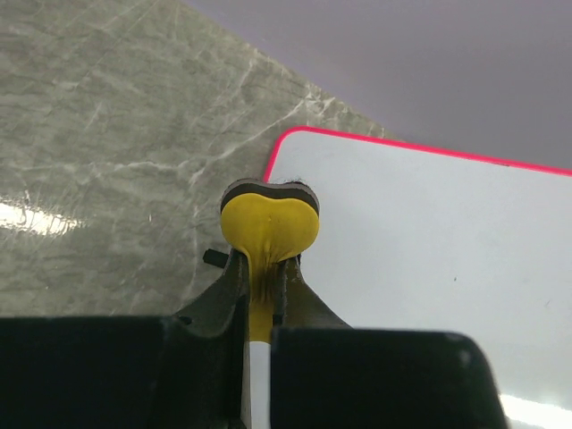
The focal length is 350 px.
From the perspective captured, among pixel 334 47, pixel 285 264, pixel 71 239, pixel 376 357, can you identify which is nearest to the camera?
pixel 376 357

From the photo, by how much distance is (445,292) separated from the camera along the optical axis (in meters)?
0.314

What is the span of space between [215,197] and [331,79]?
192mm

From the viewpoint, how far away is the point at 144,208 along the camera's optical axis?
0.980 feet

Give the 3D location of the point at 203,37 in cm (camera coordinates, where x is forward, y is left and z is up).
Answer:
(33.4, 7.8, 17.2)

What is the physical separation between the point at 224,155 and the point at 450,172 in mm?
215

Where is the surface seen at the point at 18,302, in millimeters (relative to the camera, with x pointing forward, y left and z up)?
(250, 193, -62)

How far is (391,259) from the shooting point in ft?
1.064

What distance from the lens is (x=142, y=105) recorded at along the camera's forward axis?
30.3cm

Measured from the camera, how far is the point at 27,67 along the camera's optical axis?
261 millimetres

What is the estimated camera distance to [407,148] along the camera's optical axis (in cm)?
33.7

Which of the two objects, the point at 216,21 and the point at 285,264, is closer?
the point at 285,264

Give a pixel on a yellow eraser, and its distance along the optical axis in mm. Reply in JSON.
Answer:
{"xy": [270, 223], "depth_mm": 122}

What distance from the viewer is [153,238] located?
301 mm

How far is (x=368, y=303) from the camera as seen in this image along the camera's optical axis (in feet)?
1.048

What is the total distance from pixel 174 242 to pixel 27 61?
0.177m

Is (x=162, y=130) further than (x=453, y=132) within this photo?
No

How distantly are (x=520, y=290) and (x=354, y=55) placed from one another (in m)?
0.271
